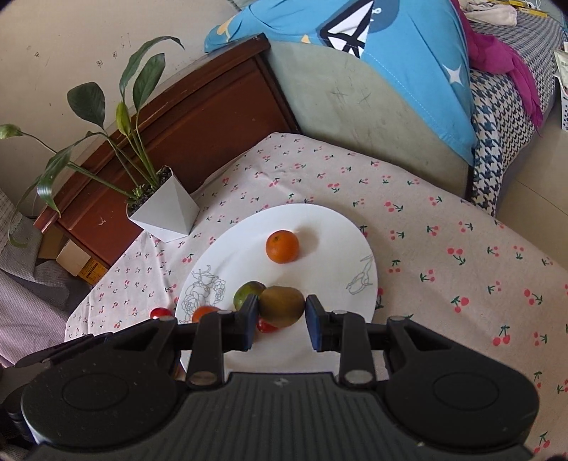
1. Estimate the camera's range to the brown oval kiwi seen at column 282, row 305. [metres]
0.134
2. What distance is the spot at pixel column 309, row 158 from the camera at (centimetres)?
34.9
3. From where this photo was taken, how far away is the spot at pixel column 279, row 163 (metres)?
0.378
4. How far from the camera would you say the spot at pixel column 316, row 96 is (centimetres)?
36.0
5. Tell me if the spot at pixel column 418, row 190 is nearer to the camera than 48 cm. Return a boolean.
True
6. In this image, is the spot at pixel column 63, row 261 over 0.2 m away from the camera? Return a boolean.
True
